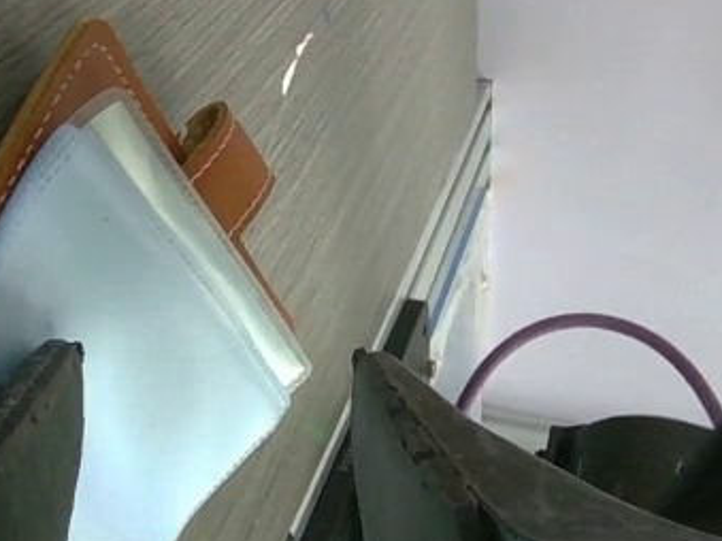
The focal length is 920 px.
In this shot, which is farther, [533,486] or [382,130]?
[382,130]

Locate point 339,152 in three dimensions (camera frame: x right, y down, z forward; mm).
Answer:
(-8, -40, 315)

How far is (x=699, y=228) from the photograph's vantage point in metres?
0.62

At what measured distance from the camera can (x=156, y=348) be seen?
0.530 ft

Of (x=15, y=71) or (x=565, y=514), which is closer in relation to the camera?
(x=565, y=514)

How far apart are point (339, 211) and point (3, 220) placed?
7.96 inches

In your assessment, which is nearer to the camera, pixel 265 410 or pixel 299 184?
pixel 265 410

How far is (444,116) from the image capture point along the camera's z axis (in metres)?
0.48

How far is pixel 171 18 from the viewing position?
188mm

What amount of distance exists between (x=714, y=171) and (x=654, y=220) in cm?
5.0

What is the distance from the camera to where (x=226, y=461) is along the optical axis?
0.19m

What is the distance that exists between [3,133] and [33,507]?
2.45 inches

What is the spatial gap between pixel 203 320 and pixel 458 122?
0.37m

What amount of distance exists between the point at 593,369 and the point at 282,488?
0.45 metres

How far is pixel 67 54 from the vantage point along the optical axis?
13.9 cm

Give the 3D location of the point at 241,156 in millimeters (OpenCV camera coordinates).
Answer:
(-24, -23, 181)

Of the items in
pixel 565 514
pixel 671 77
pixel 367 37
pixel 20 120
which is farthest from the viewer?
pixel 671 77

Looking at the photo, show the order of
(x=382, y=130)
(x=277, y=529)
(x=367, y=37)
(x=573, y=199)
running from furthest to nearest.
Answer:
(x=573, y=199)
(x=382, y=130)
(x=367, y=37)
(x=277, y=529)

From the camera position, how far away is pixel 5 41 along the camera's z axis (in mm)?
137

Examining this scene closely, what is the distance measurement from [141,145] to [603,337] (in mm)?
588

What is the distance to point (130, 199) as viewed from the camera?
14.5 centimetres

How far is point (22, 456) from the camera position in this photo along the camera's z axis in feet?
0.33

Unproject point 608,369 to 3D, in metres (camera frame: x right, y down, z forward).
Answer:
(0.177, 0.072, 0.705)
